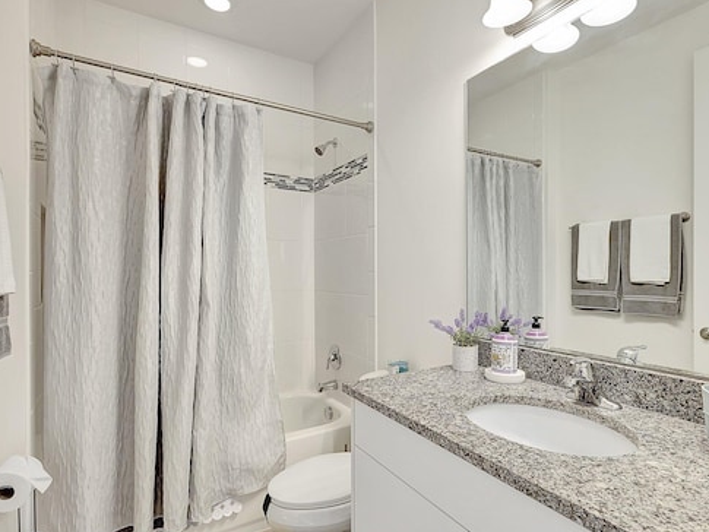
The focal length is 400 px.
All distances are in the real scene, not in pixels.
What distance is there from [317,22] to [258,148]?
3.02 ft

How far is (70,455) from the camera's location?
1.49 m

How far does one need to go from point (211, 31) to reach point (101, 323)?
5.71 feet

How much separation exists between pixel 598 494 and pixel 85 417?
164 centimetres

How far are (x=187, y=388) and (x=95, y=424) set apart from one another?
1.10 feet

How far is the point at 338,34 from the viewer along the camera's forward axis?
2.37 meters

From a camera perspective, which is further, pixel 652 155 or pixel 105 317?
pixel 105 317

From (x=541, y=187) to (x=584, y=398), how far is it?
646 mm

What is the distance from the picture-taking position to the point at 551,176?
125 centimetres

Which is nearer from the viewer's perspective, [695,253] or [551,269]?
[695,253]

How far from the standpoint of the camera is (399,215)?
1.88 metres

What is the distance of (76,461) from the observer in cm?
149

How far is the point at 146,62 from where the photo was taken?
2223 millimetres

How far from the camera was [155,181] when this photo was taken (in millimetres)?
1639

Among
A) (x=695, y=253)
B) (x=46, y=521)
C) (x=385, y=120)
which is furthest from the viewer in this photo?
(x=385, y=120)

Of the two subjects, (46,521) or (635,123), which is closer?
(635,123)

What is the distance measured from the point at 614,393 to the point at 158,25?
2.67 m

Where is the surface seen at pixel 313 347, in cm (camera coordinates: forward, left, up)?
(268, 27, -54)

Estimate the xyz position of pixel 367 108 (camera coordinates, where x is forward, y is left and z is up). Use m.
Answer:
(2.14, -0.07, 0.82)

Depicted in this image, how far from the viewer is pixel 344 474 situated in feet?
5.21

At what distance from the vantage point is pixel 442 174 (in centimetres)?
164

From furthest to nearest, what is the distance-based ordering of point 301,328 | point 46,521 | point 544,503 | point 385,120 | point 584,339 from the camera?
1. point 301,328
2. point 385,120
3. point 46,521
4. point 584,339
5. point 544,503

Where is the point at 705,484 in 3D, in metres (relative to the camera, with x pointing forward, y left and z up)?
(0.61, -0.56, -0.35)
